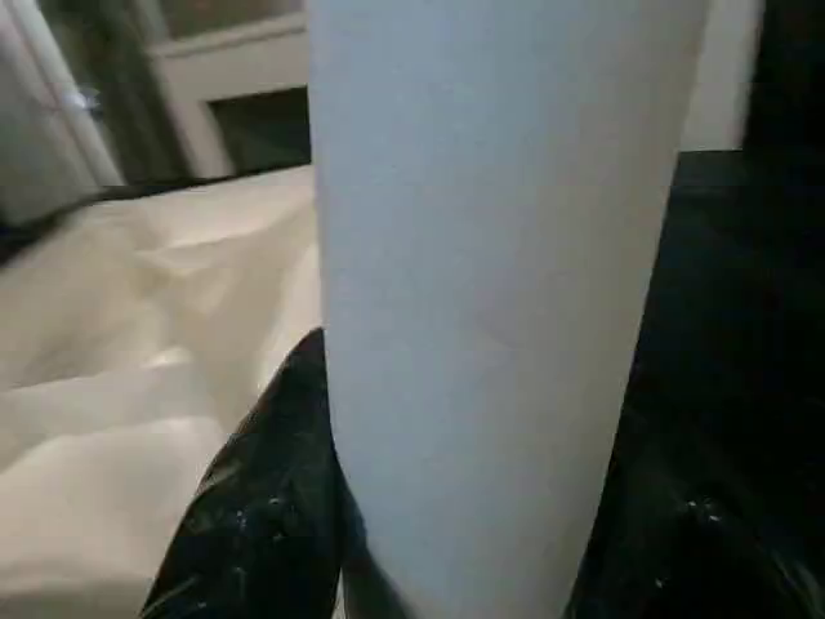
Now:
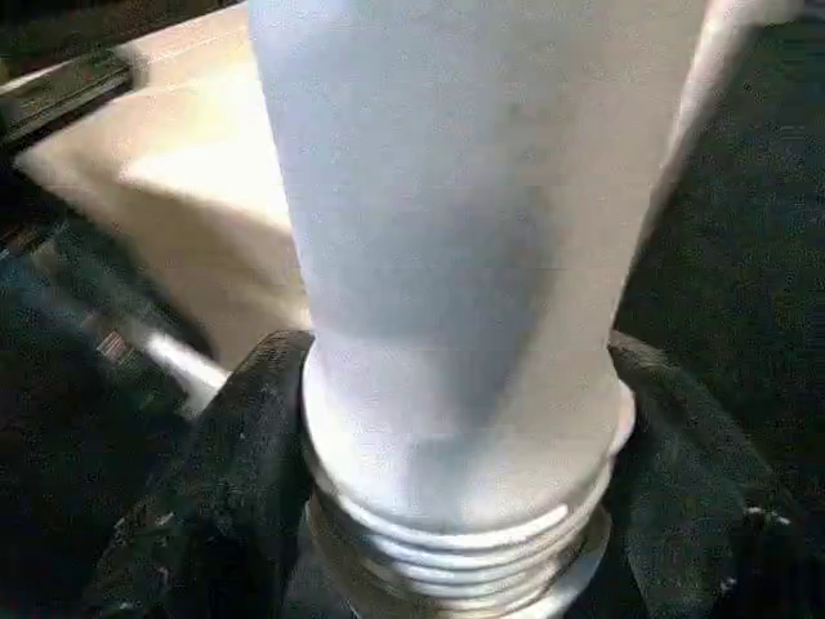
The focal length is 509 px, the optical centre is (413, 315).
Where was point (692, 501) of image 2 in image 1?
on the gripper
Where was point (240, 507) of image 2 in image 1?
on the gripper
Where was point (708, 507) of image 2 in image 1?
on the gripper
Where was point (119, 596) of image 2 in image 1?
on the gripper
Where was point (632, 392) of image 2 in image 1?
moved
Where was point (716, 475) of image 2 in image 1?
on the gripper
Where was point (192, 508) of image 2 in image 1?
on the gripper
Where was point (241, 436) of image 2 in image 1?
on the gripper
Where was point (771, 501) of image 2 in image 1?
on the gripper
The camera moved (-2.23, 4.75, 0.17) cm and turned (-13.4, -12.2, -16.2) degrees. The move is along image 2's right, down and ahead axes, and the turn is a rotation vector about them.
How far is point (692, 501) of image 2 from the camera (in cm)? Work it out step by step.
In image 1: it moves with the camera, so can't triangulate
Depth: about 6.9 cm
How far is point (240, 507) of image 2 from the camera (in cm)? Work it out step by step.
In image 1: it moves with the camera, so can't triangulate
Depth: about 6.5 cm
